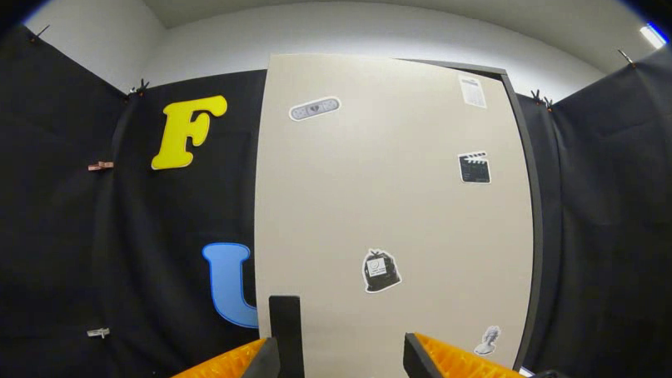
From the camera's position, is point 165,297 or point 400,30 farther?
point 400,30

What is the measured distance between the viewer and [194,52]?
1.083 meters

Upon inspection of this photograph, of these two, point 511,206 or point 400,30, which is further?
point 400,30

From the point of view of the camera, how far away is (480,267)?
284mm

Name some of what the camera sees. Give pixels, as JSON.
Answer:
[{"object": "shoe cabinet door", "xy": [395, 246]}]

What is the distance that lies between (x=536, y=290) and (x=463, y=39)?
142.5 cm

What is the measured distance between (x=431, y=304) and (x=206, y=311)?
2.477 feet

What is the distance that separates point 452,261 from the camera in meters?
0.282

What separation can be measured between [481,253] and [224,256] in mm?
721

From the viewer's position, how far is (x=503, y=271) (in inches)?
11.23

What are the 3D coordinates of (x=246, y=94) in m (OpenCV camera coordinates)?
(-0.337, -0.422, 0.948)

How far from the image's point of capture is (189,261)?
0.766 metres

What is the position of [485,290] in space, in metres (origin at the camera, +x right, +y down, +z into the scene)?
(0.185, 0.137, 0.278)

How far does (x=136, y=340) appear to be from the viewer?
2.029ft

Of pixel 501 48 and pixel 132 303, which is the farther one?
pixel 501 48

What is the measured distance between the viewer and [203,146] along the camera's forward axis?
879 mm

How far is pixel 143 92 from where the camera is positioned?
0.950m

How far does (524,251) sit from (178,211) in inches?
36.86
